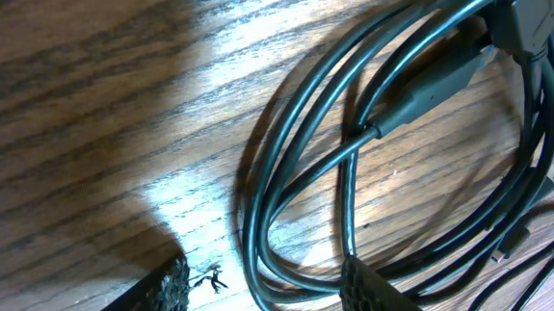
[request] What's the range from the camera to the spot at pixel (25, 298) in metres?
[reply] 0.078m.
[request] So how far away from us is the spot at pixel (182, 92) in this picture in metres?
[reply] 0.073m.
[request] Depth of the spot at pixel (265, 56) from the viewer in metres?
[reply] 0.077m.
[request] At what distance from the camera does the spot at pixel (266, 136) appear in metres?
[reply] 0.087m.
[request] What distance separates the spot at pixel (428, 64) from the camera in metres?
[reply] 0.097m.
